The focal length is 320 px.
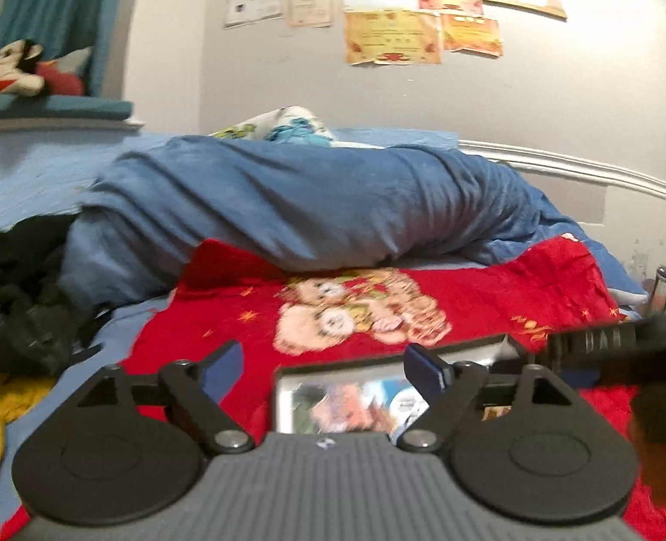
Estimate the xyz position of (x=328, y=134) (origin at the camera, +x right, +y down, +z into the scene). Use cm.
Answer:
(-1.3, -44.4, 98.9)

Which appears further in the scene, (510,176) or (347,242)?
(510,176)

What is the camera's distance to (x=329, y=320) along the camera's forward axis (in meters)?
0.54

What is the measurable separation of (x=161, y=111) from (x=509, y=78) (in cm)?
138.7

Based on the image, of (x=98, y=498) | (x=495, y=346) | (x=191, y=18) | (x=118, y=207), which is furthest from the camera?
(x=191, y=18)

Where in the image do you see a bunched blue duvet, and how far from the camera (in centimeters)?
[309,201], 63.0 centimeters

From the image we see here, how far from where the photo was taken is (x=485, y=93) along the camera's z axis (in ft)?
3.37

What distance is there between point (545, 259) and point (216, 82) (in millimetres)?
1431

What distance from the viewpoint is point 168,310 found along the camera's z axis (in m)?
0.54

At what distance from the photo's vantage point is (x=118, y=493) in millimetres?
36

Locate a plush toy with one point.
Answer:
(15,67)

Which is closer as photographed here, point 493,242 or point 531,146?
point 493,242

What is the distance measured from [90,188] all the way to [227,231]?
33.0 cm

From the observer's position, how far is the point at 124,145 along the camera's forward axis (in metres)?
0.87

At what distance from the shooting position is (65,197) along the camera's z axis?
663 mm

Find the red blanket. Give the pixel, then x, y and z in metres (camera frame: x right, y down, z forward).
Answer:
[244,309], at (-0.157, 0.069, 0.559)

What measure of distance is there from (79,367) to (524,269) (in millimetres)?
931

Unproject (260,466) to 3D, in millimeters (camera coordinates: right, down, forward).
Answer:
(-13, 37, 51)

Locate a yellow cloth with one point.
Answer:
(7, 404)

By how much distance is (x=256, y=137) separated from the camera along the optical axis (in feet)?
3.56

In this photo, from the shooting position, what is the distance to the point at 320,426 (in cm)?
31.3
